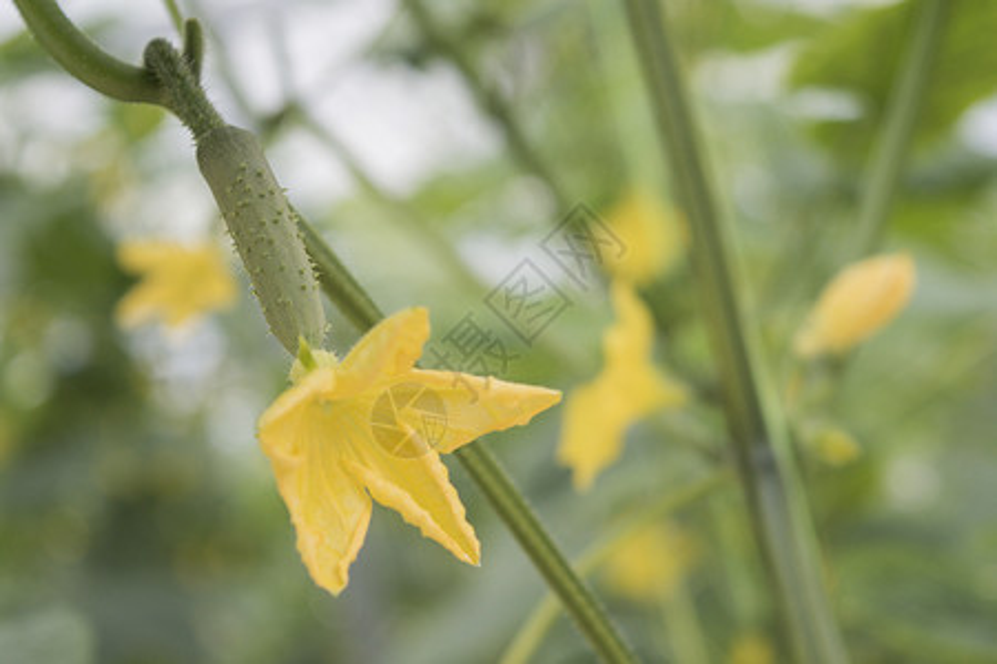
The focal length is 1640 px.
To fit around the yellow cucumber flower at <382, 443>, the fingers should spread 1.6 inches.
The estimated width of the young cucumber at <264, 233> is 0.4 inches.
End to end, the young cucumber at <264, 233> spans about 1.4 inches.
